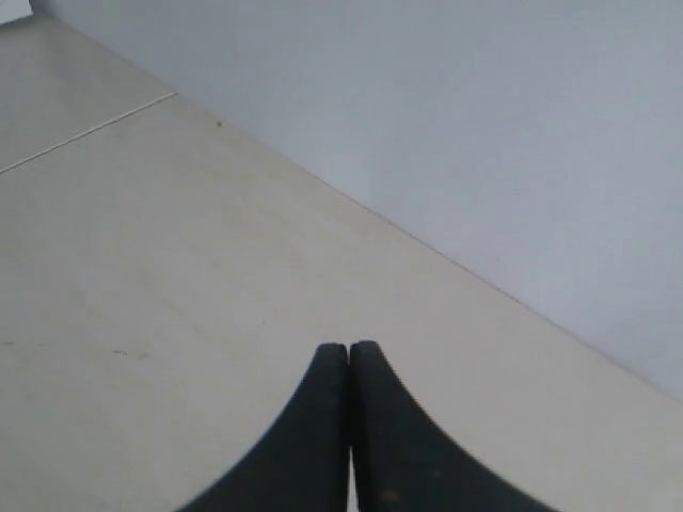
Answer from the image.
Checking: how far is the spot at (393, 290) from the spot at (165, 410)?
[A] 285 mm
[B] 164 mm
A
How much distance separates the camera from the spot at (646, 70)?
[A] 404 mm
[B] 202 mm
A
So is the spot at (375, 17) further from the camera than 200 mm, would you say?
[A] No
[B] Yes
B
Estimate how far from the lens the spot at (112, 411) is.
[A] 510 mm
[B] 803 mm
A
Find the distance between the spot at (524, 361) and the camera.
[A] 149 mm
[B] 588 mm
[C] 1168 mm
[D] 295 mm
B
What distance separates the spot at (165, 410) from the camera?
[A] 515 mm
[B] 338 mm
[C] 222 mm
A
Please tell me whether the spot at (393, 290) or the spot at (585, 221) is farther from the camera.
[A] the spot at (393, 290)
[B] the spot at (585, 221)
A
